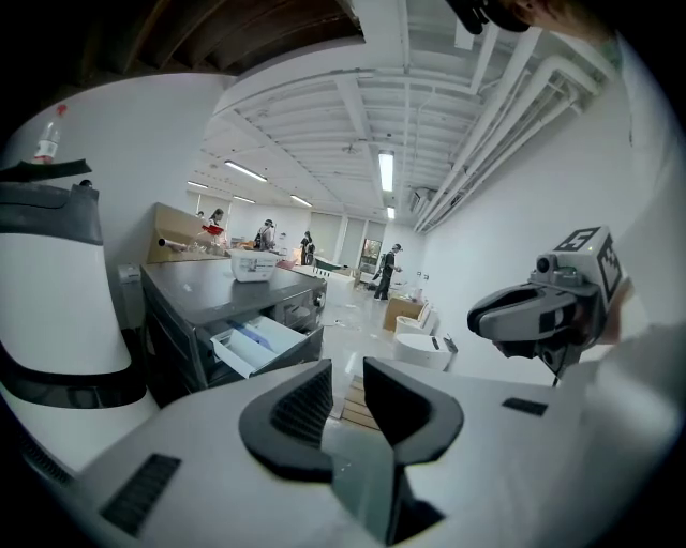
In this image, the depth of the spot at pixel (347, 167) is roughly 277.5 cm.
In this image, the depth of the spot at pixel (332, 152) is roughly 234.1 cm.
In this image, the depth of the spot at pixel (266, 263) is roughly 52.1 cm.
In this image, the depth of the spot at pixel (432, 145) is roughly 155.2 cm.
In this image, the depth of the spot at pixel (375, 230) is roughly 476.4 cm.
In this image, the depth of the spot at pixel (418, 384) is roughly 5.8 cm.
